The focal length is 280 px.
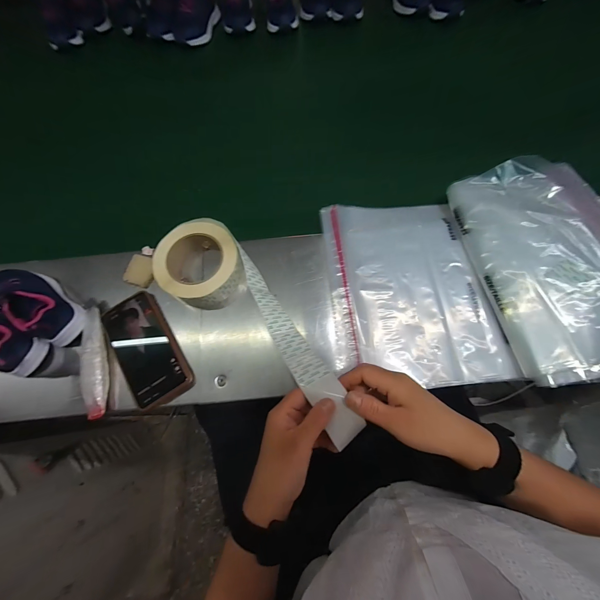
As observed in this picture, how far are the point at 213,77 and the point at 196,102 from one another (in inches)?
2.94

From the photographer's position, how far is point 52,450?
0.601m

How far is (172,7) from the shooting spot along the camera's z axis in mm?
600

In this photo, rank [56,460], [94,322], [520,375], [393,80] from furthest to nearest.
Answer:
[393,80] → [56,460] → [94,322] → [520,375]

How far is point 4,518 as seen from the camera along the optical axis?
47.2cm

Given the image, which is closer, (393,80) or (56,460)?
(56,460)

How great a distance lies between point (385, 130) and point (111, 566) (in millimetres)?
1329

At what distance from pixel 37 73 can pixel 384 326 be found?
1.037 meters

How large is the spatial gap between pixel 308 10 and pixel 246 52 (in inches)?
6.62

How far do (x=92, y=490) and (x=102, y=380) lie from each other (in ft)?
1.518

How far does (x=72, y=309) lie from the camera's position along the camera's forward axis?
39.9cm

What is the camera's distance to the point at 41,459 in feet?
1.830

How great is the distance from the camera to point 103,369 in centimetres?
37.7

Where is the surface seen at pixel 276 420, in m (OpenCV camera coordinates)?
(-0.024, 0.121, 0.281)

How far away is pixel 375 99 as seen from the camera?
2.428 ft

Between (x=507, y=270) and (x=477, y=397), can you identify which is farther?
(x=477, y=397)

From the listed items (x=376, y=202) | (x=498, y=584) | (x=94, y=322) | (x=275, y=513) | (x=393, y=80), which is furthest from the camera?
(x=376, y=202)

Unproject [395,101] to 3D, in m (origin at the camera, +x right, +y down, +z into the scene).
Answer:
(0.251, -0.519, 0.733)

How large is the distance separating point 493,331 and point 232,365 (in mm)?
364

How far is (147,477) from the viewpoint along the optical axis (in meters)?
0.844

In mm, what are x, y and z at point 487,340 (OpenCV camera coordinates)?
(253, 55, 377)

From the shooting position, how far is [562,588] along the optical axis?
166 mm

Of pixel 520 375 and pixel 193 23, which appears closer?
pixel 520 375
